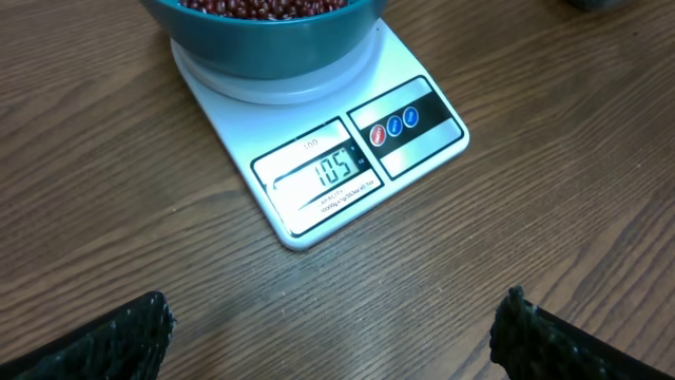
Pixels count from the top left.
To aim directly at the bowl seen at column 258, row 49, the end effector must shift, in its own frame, up.
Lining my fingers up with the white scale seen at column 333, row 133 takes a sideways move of 0.3 cm left.
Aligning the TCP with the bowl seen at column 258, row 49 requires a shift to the left.
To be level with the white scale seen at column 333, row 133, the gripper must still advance 14.8 cm.
